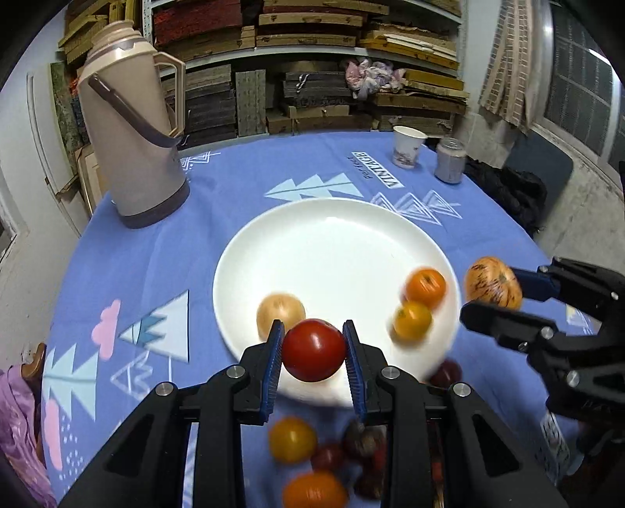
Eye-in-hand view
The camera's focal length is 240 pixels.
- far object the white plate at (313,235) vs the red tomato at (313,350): white plate
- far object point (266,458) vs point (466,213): point (466,213)
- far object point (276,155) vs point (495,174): point (495,174)
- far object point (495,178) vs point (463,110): point (463,110)
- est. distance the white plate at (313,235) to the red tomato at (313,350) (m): 0.23
